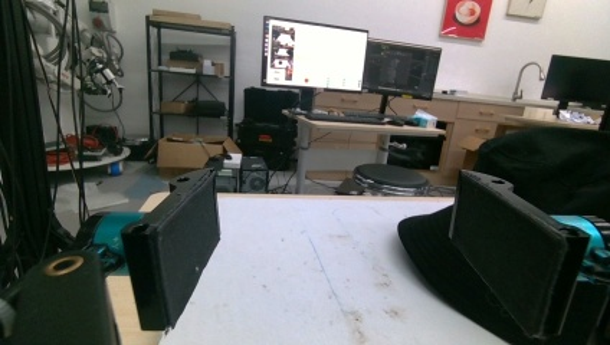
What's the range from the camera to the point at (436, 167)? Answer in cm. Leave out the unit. 295.6
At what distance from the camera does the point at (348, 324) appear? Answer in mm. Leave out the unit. 242
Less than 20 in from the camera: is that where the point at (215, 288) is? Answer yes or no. Yes
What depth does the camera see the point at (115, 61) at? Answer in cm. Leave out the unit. 268.7
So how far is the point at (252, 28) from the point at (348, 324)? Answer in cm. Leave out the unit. 314.0
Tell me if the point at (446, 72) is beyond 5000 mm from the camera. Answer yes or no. No
